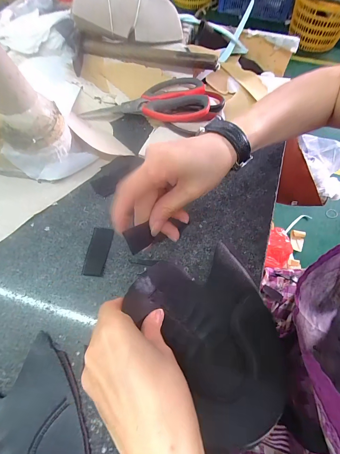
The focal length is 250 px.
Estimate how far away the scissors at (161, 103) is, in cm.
37.6
